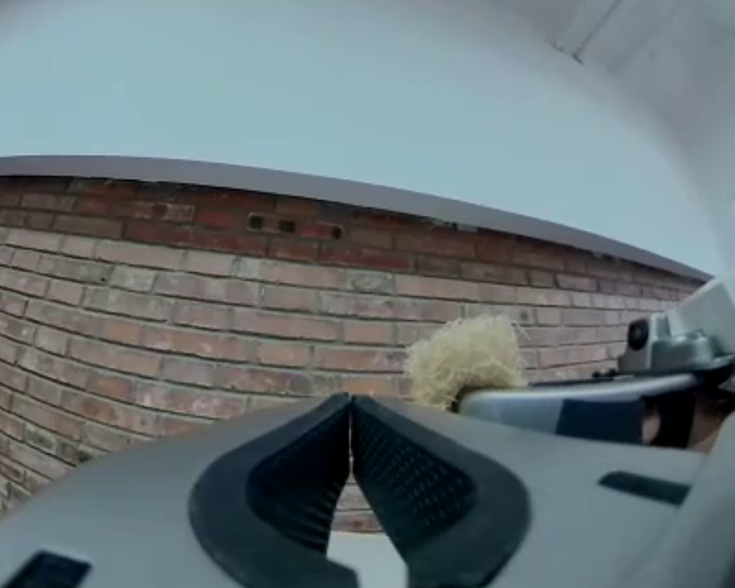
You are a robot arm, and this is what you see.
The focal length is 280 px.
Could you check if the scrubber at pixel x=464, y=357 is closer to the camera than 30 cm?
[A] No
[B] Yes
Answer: B
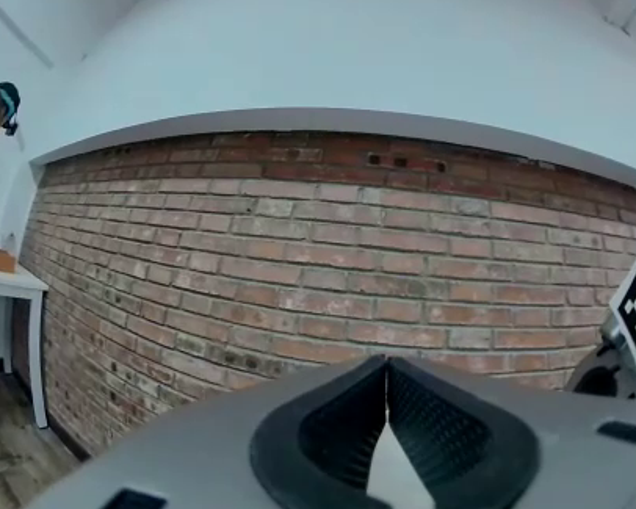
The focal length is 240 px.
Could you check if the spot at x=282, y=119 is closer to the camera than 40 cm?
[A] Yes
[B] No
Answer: B
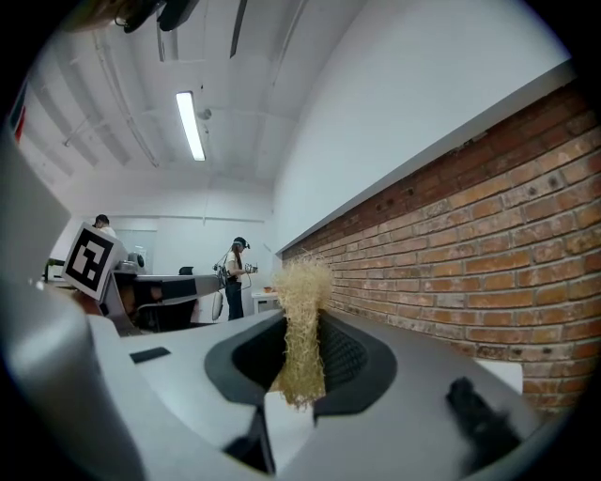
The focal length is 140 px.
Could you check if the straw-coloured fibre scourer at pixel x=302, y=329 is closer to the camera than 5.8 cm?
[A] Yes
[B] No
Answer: B
